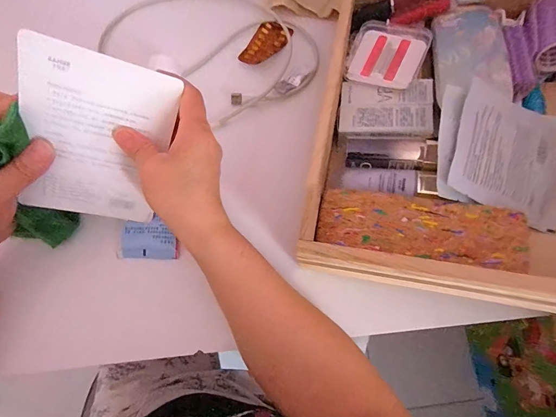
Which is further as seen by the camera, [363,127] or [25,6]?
[25,6]

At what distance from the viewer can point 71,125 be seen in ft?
0.85

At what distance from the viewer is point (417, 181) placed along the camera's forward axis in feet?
1.05

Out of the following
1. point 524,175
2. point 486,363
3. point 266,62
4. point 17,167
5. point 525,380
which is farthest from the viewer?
point 486,363

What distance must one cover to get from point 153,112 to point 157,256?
139 mm

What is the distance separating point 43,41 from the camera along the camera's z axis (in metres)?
0.23

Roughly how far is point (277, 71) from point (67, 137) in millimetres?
245

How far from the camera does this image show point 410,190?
1.036 ft

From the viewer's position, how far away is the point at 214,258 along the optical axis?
26.5 cm

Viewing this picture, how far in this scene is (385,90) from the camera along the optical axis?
36.0cm

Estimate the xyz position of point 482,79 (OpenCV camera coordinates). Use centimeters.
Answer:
(17.5, -11.0, 30.7)

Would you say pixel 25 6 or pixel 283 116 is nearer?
pixel 283 116

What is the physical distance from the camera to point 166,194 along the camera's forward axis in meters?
0.25

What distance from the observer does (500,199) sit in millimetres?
300

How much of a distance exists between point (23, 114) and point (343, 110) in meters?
0.29

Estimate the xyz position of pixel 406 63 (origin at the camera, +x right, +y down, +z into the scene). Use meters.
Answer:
(0.131, -0.149, 0.365)

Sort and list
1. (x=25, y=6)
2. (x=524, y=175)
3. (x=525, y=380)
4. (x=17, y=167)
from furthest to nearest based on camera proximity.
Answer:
(x=525, y=380)
(x=25, y=6)
(x=524, y=175)
(x=17, y=167)

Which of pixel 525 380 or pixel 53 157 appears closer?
pixel 53 157

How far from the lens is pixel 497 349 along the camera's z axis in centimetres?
92.0

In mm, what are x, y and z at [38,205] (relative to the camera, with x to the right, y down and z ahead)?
(-215, -3, 286)

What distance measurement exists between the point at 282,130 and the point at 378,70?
0.381ft

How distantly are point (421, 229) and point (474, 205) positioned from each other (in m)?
0.05

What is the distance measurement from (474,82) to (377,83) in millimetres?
90
